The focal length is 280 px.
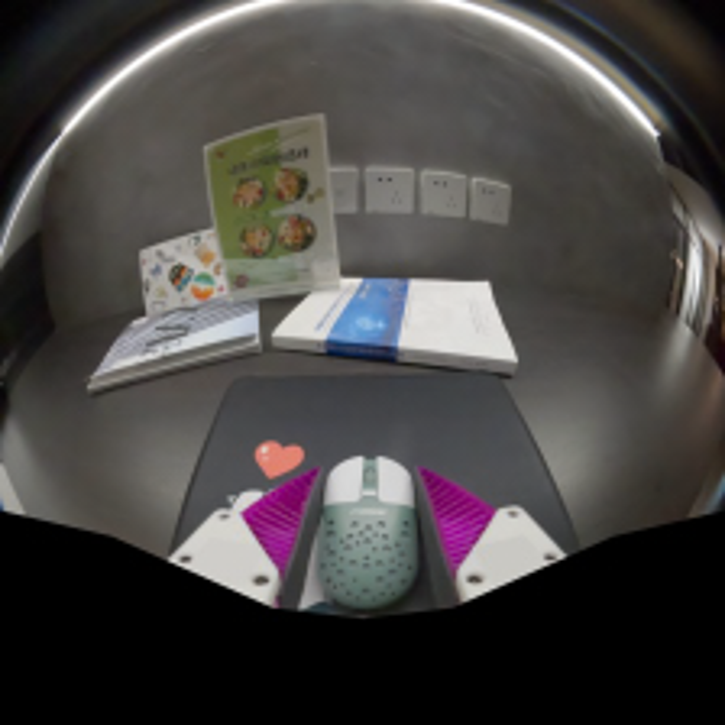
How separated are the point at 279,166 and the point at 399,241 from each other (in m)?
0.26

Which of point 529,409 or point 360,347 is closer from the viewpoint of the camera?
point 529,409

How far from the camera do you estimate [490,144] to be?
37.9 centimetres

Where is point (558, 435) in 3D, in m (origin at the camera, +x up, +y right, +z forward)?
(-0.073, 0.193, 0.223)

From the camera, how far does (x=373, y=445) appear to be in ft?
0.73

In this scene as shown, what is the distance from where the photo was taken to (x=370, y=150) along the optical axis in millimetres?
400

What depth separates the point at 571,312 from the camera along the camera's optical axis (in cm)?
48.2

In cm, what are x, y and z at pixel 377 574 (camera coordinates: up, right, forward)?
(-10.1, 0.7, 10.6)

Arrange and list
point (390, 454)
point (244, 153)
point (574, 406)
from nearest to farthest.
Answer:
point (390, 454) → point (574, 406) → point (244, 153)

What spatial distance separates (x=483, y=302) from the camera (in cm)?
40.8

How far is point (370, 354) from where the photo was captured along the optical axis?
1.049 ft

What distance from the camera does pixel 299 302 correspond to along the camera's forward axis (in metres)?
0.48

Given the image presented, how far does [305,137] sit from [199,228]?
0.29m

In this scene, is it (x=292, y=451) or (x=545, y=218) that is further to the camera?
(x=545, y=218)

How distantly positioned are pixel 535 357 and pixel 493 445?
0.626 feet

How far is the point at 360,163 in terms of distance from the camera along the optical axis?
1.357ft

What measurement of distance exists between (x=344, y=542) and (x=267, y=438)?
0.13 meters

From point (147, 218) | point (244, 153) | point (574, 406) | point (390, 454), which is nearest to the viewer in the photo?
point (390, 454)

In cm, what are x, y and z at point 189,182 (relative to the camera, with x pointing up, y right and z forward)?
(35.7, -34.7, 39.4)

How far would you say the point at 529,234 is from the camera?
483mm

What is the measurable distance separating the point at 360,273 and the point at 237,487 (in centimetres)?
44.8

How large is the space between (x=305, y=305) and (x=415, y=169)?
32.1 centimetres
